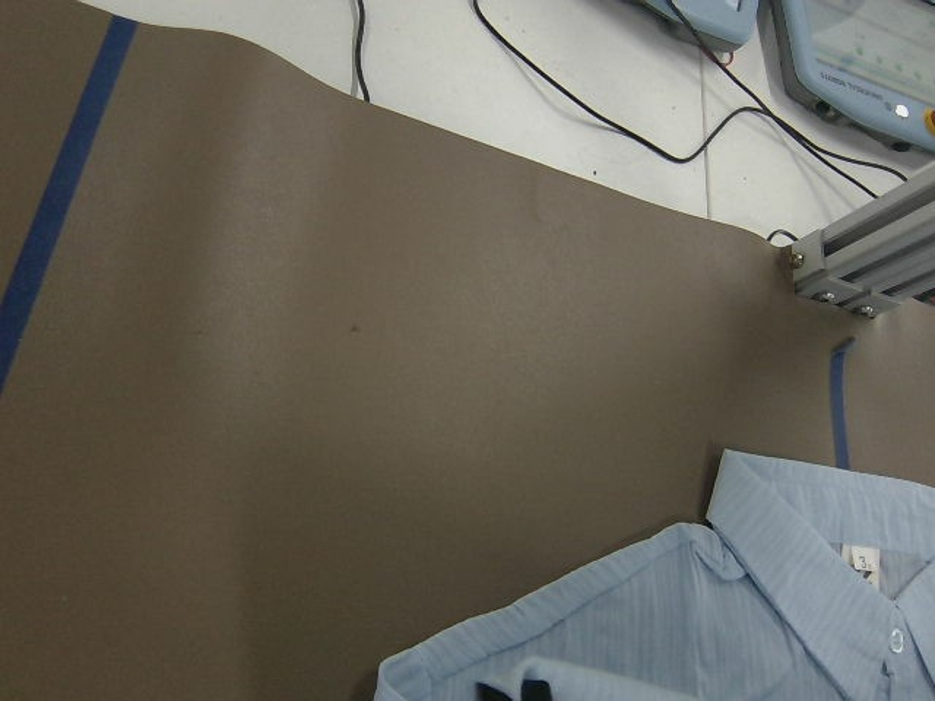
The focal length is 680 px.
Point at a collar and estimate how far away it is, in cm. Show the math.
Position in the image: (780, 511)
Edge pixels: (821, 466), (821, 665)
Span in pixels = 665 - 466 = 199 px
True span ≈ 9.9 cm
Depth = focal length · true span / span in pixels = 680 · 9.9 / 199 = 33.8 cm
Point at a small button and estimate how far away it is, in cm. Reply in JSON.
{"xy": [897, 643], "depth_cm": 34.3}
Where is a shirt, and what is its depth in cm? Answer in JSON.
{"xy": [748, 606], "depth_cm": 31.9}
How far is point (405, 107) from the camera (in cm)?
47.3
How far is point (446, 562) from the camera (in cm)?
27.1
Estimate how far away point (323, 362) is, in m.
0.278
